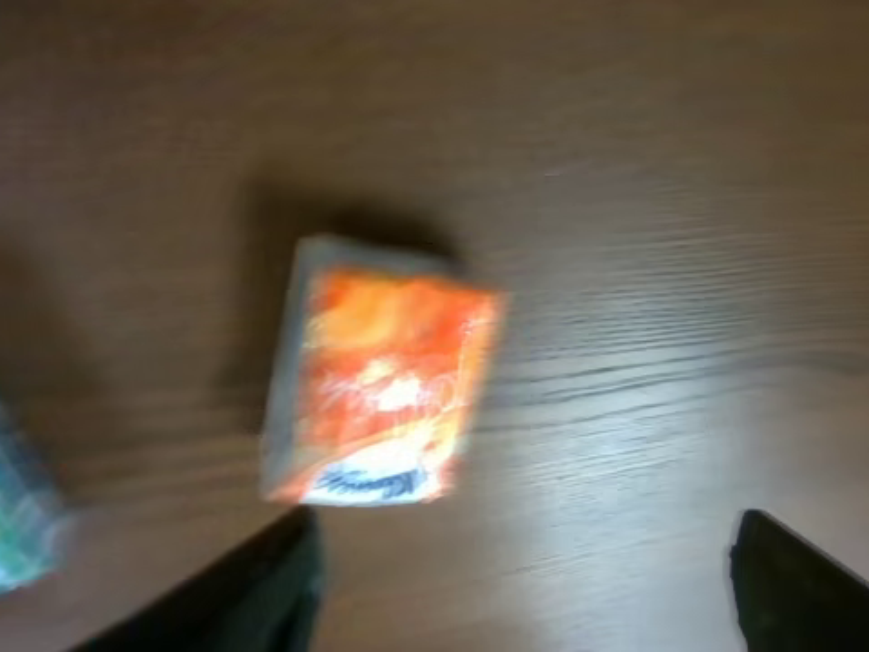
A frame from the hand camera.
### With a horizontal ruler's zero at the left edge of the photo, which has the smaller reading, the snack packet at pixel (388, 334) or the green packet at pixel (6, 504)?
the green packet

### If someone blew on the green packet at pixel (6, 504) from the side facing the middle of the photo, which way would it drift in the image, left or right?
left

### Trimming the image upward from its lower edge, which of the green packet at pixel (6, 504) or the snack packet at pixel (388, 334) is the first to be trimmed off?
the green packet

